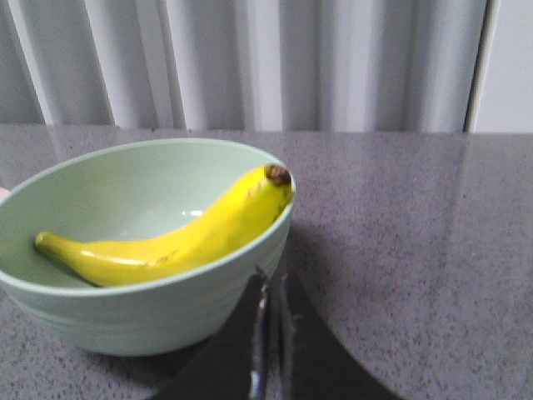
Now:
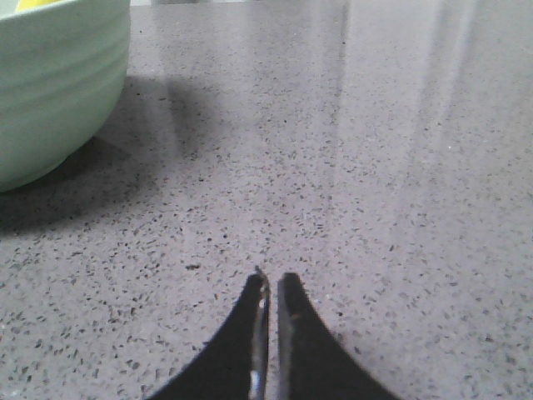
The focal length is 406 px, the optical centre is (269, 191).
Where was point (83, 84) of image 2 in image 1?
hidden
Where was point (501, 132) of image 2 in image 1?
out of view
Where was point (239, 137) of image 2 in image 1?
[366, 308]
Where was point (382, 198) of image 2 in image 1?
out of view
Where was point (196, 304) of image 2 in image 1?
out of view
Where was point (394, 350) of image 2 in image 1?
out of view
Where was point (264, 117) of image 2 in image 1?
[388, 286]
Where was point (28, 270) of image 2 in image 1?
out of view
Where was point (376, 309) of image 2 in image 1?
out of view
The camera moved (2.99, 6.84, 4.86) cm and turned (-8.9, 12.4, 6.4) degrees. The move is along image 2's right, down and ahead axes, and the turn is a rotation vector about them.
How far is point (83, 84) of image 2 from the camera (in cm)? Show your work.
Same point in image 1: hidden, so can't triangulate
Estimated depth ≈ 18.7 cm
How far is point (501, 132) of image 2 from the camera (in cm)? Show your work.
Same point in image 1: out of view, so can't triangulate
Estimated depth ≈ 26.5 cm
